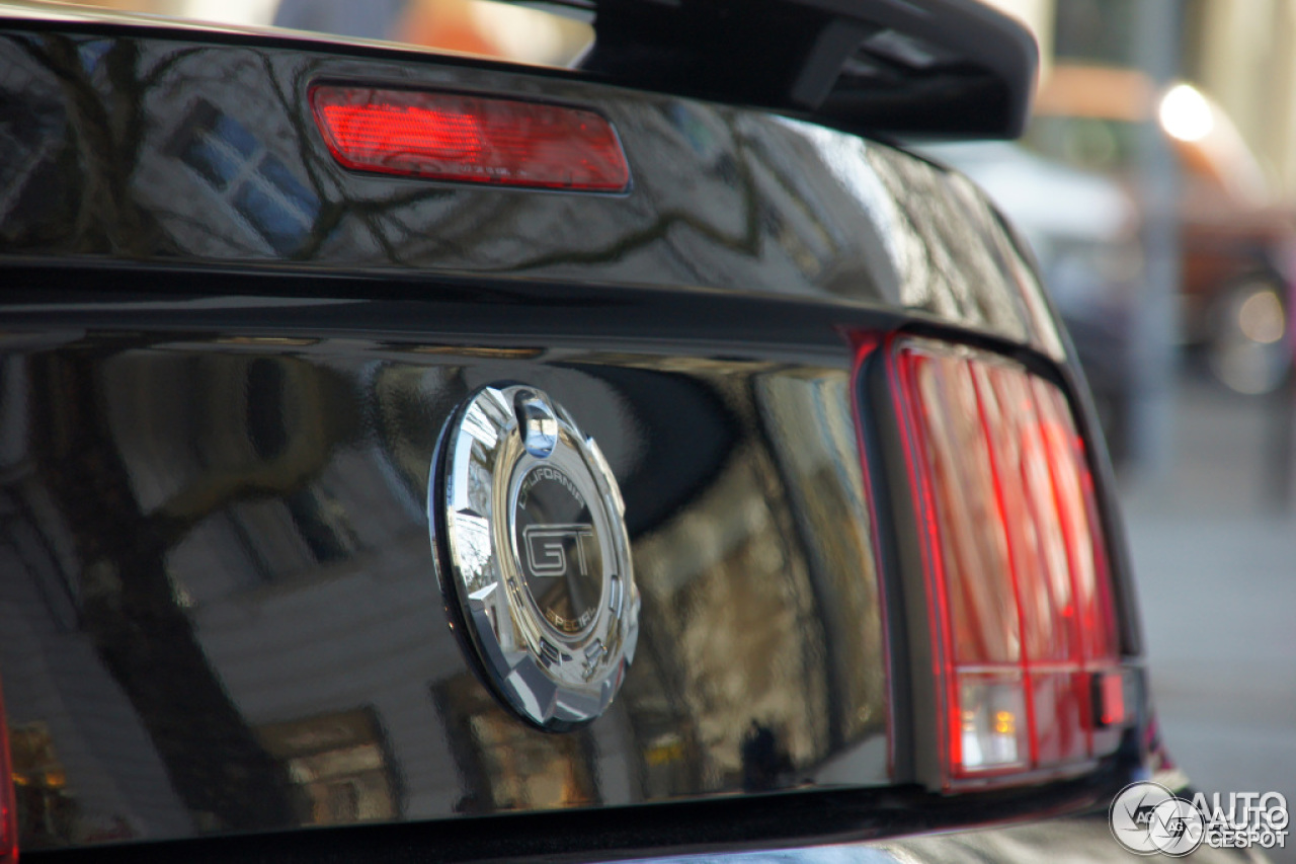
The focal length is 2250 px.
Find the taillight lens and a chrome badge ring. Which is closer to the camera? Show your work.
Taillight lens: at (1009, 562), depth ≈ 120.4 cm
Chrome badge ring: at (535, 555), depth ≈ 103.9 cm
Depths: 103.9 < 120.4
Answer: chrome badge ring
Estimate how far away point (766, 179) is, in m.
1.150
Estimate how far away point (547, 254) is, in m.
1.058
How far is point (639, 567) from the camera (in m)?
1.082
